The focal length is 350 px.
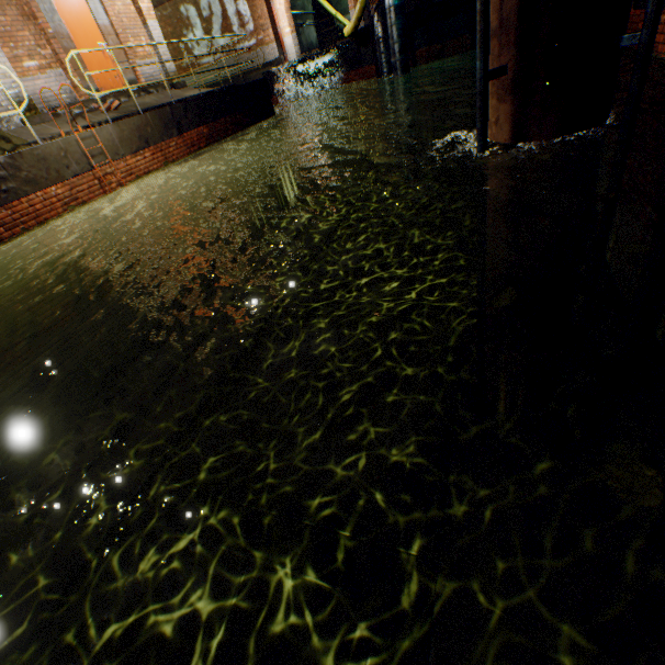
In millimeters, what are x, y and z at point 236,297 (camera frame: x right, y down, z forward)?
(-2814, -1013, 10263)

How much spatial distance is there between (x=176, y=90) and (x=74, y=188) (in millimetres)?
6932

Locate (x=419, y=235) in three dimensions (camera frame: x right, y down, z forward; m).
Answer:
(2.86, -3.18, 11.56)

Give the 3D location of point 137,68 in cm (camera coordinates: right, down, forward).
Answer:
(-593, -804, 1061)

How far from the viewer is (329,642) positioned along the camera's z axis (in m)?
4.06

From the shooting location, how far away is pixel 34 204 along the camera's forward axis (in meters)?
6.55

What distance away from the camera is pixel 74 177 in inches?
280

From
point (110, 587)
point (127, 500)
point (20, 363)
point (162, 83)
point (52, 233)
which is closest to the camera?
point (110, 587)

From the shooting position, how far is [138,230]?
8.53 metres

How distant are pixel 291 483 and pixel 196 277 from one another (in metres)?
7.01

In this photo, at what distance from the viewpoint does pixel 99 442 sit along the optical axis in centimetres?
681

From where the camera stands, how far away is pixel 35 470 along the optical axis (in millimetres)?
6324

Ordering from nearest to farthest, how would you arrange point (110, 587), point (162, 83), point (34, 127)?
point (110, 587) → point (34, 127) → point (162, 83)

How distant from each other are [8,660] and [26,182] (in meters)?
7.39

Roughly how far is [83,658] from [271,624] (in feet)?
8.30

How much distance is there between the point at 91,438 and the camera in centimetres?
688

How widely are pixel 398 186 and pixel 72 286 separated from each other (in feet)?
43.6

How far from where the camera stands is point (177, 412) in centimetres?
737

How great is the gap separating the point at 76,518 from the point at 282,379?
14.1ft

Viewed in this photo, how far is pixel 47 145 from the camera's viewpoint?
6.66 meters

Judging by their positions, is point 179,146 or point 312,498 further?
point 179,146

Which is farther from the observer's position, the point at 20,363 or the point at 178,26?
the point at 178,26

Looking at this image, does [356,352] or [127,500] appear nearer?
[127,500]
